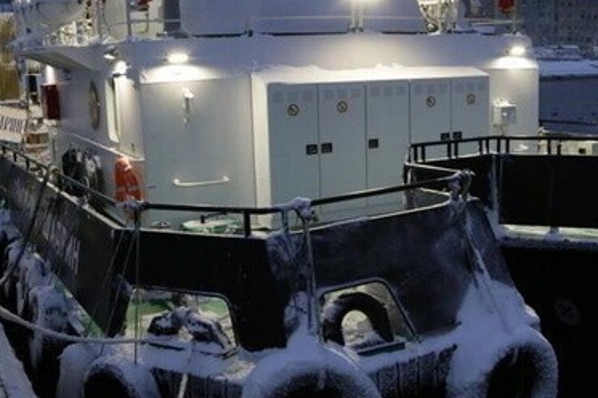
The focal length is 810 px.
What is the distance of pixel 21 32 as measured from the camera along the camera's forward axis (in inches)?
665

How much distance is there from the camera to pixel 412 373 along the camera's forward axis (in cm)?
636

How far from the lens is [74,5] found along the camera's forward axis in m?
12.5

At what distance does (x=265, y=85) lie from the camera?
366 inches

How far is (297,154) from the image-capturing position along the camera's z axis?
9.54 metres

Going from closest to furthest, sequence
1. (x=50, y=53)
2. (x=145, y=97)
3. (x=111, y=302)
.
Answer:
1. (x=111, y=302)
2. (x=145, y=97)
3. (x=50, y=53)

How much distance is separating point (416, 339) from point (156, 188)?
4.20 m

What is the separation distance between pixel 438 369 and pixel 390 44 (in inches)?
221

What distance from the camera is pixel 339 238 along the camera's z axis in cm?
653

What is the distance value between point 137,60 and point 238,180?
180 cm

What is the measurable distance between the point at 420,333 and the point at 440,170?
188 cm

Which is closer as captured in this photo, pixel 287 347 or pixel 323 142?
pixel 287 347

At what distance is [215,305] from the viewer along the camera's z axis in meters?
8.20

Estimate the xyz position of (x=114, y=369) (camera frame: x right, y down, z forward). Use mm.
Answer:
(-1448, 1353, 6545)

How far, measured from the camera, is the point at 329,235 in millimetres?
6490

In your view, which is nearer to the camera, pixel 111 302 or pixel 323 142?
pixel 111 302

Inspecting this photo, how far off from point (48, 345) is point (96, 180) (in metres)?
3.09

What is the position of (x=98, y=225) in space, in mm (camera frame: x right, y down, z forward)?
(-1873, 251, 7813)

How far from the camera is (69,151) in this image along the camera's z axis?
43.7 feet

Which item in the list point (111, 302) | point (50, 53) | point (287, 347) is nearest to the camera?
point (287, 347)

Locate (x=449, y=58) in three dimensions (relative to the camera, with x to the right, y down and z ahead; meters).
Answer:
(2.13, -1.99, 11.26)

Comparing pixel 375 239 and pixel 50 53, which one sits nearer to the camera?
pixel 375 239

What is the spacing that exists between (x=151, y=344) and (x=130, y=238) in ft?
3.11
